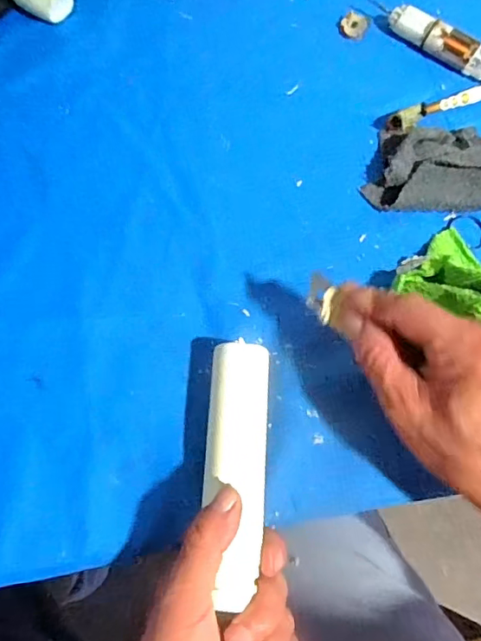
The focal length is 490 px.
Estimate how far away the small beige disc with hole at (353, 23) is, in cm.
44.9
